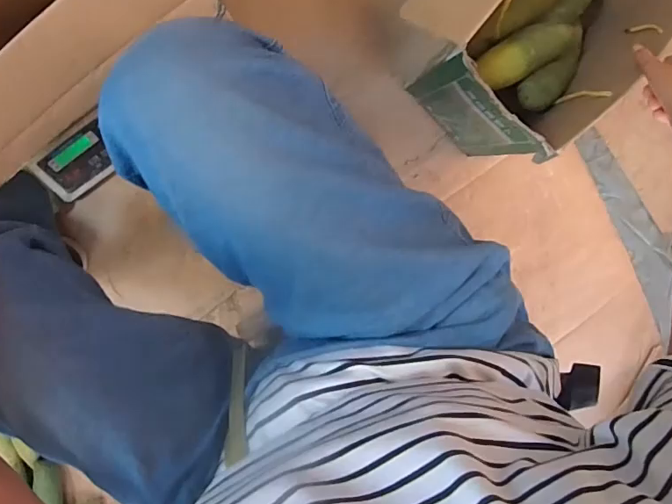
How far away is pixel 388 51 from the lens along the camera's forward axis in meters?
0.72

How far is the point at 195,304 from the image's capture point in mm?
747

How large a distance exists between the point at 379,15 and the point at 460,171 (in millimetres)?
248

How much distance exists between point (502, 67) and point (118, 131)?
0.45 metres

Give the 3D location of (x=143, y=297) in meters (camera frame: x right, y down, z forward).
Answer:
(-0.277, 0.067, 0.748)

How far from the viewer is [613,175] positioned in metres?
0.79

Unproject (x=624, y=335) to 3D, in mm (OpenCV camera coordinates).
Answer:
(482, 138, 800)

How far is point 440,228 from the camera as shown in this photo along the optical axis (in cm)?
41.3

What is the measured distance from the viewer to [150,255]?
73.4cm

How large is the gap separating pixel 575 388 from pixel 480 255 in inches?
5.25

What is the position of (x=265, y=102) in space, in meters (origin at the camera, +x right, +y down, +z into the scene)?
(-0.039, -0.086, 0.301)

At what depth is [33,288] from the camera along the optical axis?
0.30m

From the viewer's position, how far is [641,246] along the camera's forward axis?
0.81 m

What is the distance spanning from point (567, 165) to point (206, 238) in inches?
24.62

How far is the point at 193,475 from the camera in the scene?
37.8 centimetres

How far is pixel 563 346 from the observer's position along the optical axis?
0.78m
